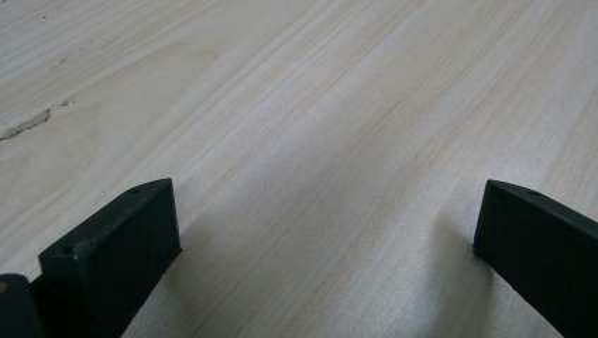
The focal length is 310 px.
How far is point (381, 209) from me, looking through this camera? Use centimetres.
10.4 centimetres.
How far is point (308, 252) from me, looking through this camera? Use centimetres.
9.7 centimetres.
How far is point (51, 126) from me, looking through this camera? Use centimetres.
11.8 centimetres.
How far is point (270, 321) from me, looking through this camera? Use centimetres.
8.8 centimetres.
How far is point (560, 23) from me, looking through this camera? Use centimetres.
14.5 centimetres.
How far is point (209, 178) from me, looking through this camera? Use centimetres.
10.8 centimetres.
